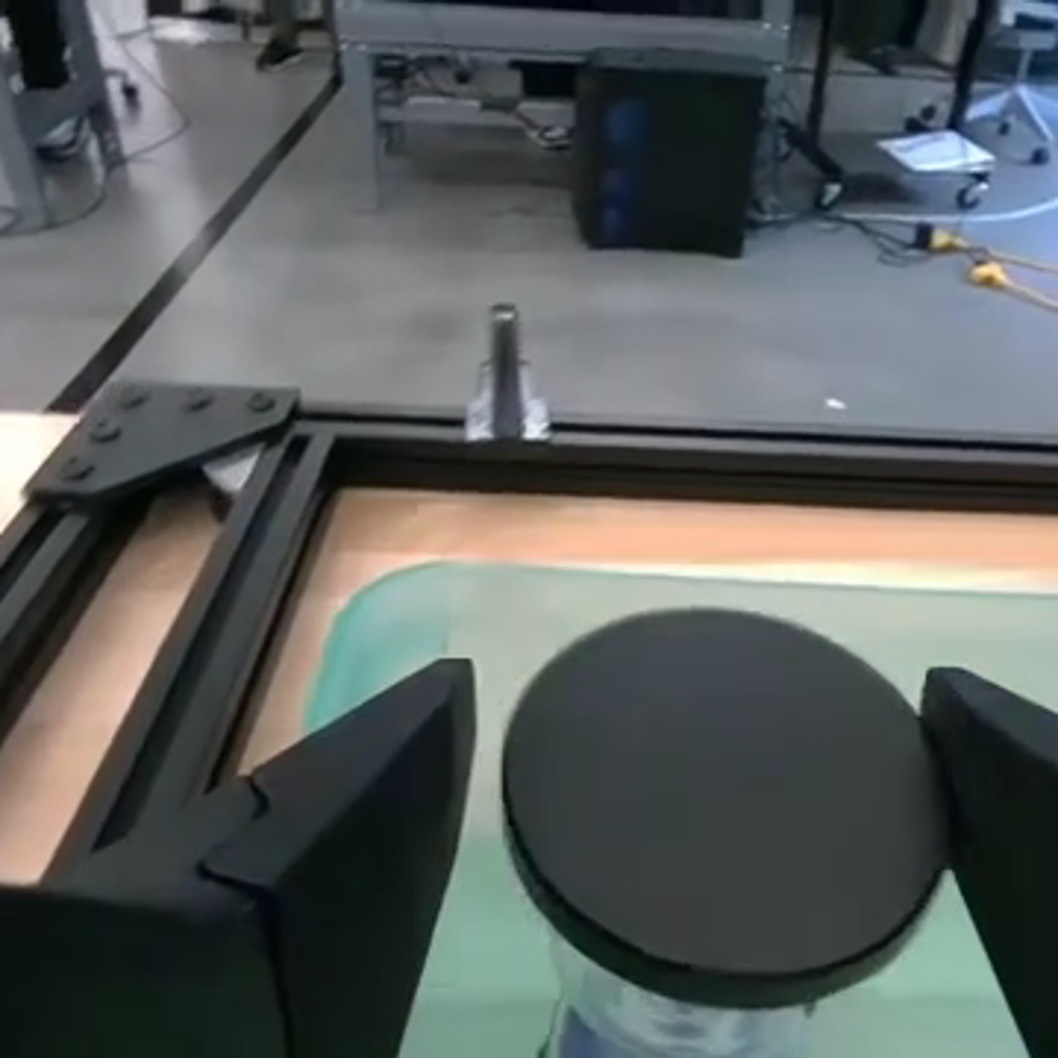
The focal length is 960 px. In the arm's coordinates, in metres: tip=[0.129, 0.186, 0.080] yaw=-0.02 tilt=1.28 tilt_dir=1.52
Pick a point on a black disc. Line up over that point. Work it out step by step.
Black disc: at (724, 792)
Where the gripper would land: (693, 704)
Gap right in the image ≈ 0.001 m
Gap up in the image ≈ -0.015 m
Image right, in the arm's axes = (cos(yaw), sin(yaw)) = (cos(-0.02), sin(-0.02)) = (1.000, -0.020)
Image up, in the arm's axes = (-sin(yaw), cos(yaw)) = (0.020, 1.000)
Move = gap right × image right + gap up × image up = 0.001 × (1.000, -0.020) + (-0.015) × (0.020, 1.000) = (0.001, -0.015) m
New position = tip + move = (0.129, 0.186) + (0.001, -0.015) = (0.130, 0.171) m
Length of the move = √(0.001² + (-0.015)²) = 0.015 m
Lined up already (within 0.02 m)? 0.015 < 0.02, so yes
